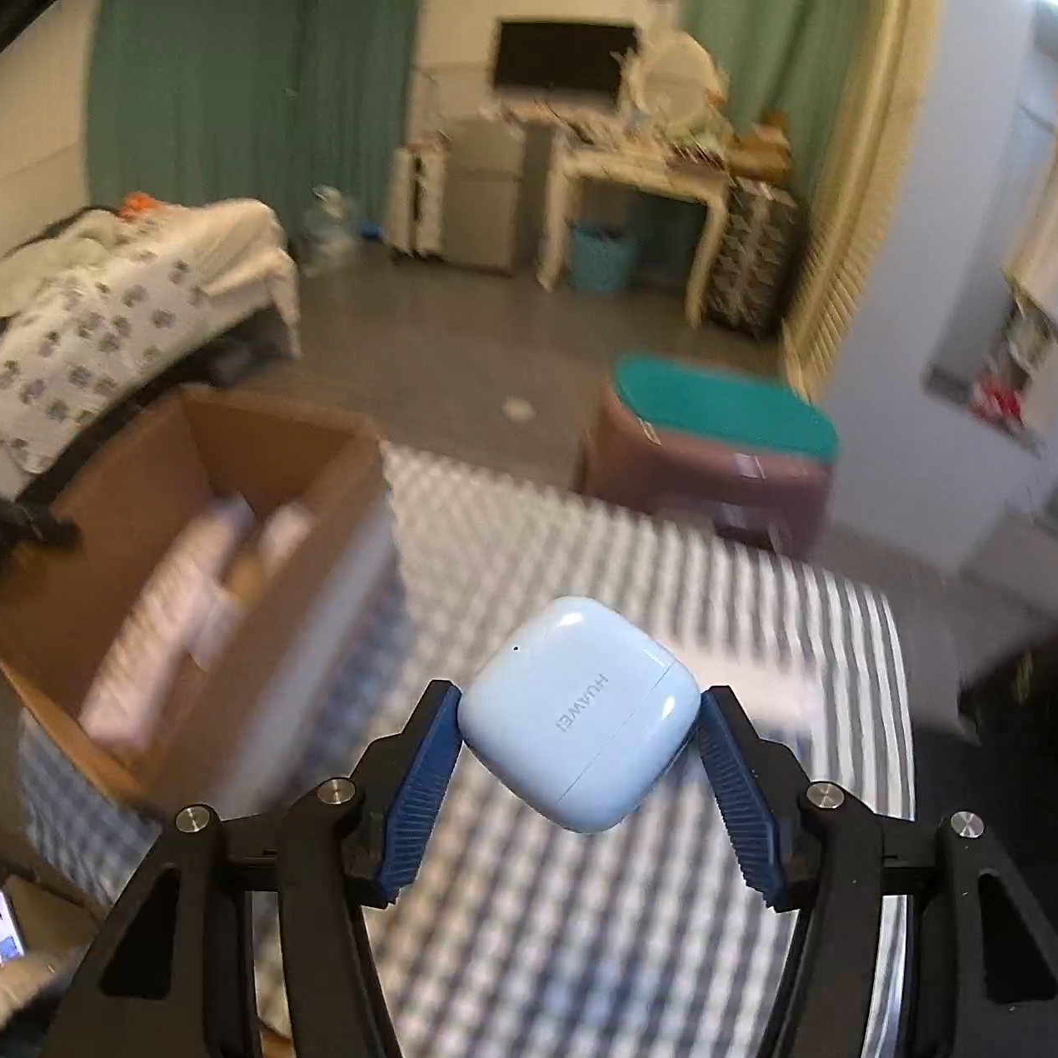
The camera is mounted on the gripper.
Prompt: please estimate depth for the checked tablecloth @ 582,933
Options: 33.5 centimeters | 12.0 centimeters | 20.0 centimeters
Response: 20.0 centimeters

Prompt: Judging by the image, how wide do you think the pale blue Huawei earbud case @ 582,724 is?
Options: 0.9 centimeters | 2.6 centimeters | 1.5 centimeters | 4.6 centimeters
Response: 4.6 centimeters

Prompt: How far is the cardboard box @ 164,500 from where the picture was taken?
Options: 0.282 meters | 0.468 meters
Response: 0.282 meters

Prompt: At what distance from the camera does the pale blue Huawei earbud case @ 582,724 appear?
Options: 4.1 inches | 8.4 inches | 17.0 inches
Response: 4.1 inches

